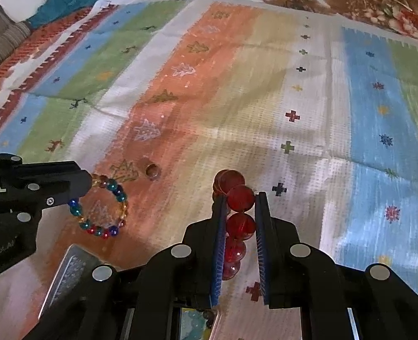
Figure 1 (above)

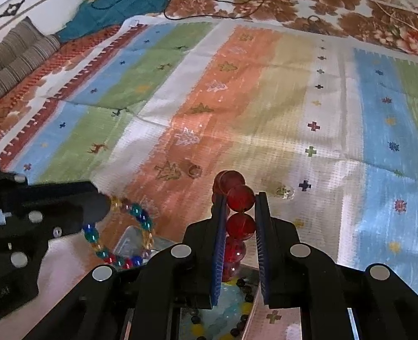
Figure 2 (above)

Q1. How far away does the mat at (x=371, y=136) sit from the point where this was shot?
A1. Roughly 0.353 m

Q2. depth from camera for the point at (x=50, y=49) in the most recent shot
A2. Roughly 0.677 m

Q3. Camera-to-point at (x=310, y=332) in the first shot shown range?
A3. Roughly 0.050 m

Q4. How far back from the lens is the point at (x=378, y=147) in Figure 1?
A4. Roughly 0.291 m

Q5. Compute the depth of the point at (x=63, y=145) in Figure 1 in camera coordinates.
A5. Roughly 0.344 m

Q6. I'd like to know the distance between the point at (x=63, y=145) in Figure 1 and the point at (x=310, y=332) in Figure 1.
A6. Roughly 0.390 m

